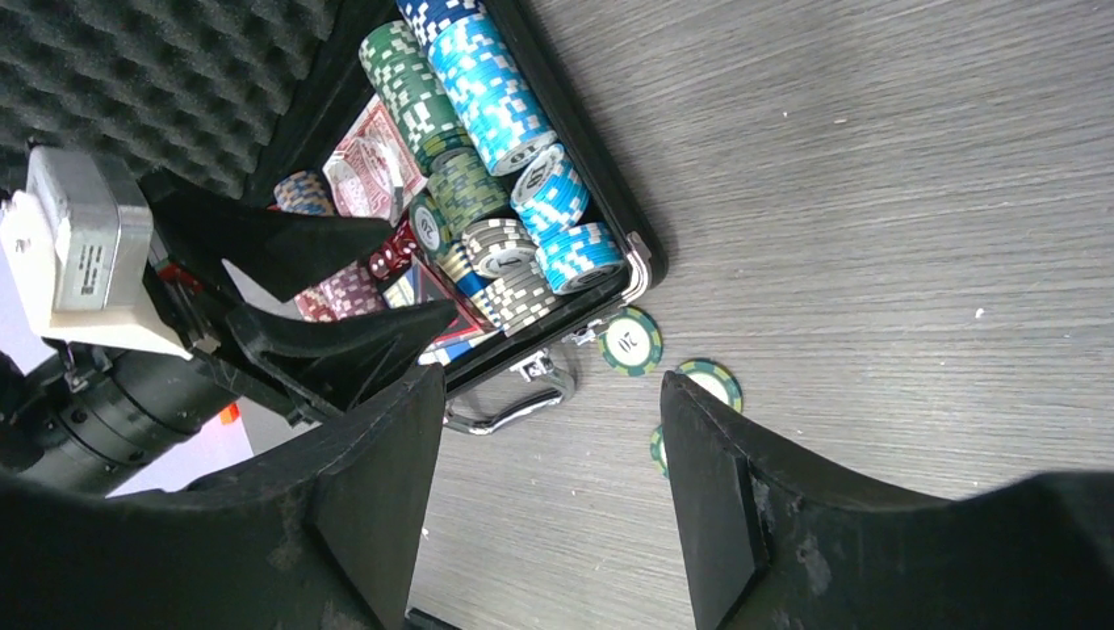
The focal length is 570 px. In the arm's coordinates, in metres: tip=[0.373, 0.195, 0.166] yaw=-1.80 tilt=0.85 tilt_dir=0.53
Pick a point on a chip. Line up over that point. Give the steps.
Chip: pixel (632, 347)
Spot straight below the gripper: (752, 276)
Error right in the picture ≈ -0.061 m
Error up in the picture ≈ -0.048 m
Picture right, in the arm's axes = (cos(yaw), sin(yaw)) = (cos(-1.80), sin(-1.80)) = (-0.227, -0.974)
Picture up, in the arm's axes = (-sin(yaw), cos(yaw)) = (0.974, -0.227)
Move = error right × picture right + error up × picture up = -0.061 × (-0.227, -0.974) + (-0.048) × (0.974, -0.227) = (-0.033, 0.070) m
New position = tip + move = (0.373, 0.195) + (-0.033, 0.070) = (0.340, 0.265) m
Distance to move = √((-0.033)² + 0.070²) = 0.077 m
Lined up to begin with (within 0.02 m)? 0.077 ≥ 0.02, so no
